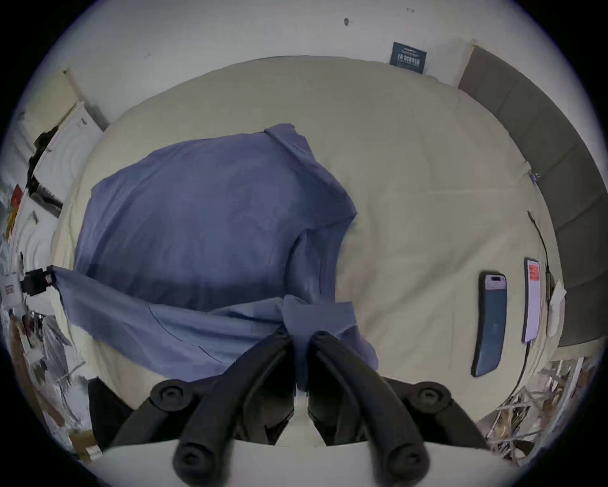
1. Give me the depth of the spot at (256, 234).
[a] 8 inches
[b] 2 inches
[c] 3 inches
a
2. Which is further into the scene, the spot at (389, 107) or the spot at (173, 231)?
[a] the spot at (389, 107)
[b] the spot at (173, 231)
a
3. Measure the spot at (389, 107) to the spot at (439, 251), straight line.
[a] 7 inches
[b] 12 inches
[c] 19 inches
b
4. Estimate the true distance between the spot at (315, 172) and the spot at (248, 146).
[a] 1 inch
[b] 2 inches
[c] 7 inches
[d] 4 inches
d
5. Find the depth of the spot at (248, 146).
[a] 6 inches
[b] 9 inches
b
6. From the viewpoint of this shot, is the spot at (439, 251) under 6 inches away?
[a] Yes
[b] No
b
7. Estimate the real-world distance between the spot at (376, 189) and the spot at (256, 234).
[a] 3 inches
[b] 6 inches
b
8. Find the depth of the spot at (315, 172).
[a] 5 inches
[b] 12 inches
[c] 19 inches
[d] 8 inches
d
